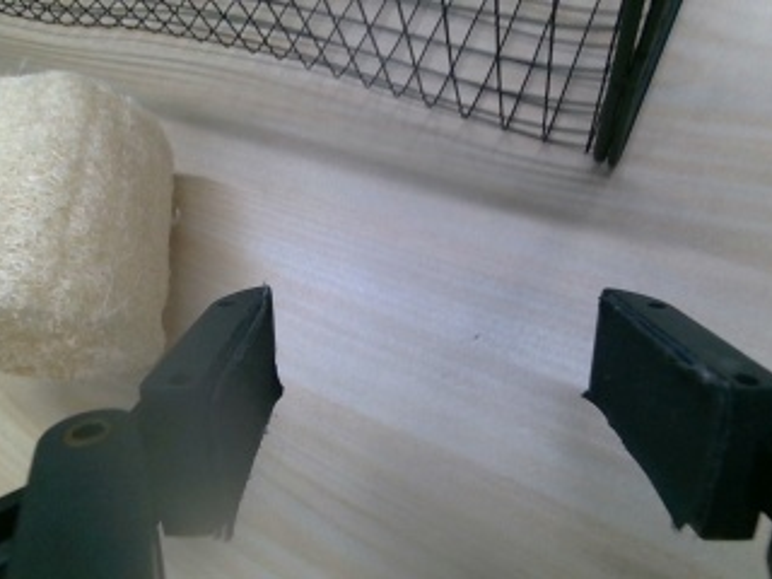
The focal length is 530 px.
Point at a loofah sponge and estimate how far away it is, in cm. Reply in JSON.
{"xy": [25, 256], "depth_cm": 11.9}
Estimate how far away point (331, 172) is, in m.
0.177
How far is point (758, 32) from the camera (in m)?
0.156
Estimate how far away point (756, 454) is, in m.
0.068
